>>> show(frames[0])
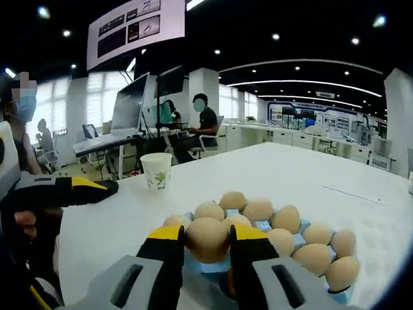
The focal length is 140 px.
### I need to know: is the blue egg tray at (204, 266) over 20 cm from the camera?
Nope.

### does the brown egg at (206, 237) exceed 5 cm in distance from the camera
Yep.

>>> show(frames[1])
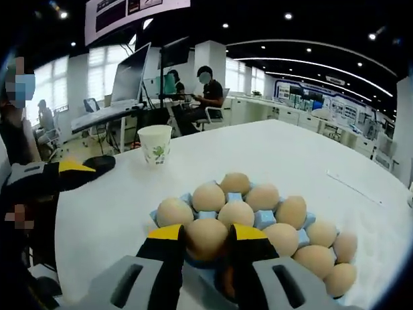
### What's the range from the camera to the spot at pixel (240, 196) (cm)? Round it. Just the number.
17

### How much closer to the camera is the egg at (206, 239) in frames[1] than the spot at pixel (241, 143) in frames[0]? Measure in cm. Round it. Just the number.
309

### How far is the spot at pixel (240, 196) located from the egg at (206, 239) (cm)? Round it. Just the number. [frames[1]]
9

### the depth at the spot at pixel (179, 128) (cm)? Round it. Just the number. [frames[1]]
211

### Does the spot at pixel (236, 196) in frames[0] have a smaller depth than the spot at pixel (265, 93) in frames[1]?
Yep.

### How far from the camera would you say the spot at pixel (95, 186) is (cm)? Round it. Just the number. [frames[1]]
22

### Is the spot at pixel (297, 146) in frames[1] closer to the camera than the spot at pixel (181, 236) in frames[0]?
Nope.

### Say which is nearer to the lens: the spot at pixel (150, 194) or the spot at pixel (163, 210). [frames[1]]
spot at pixel (163, 210)

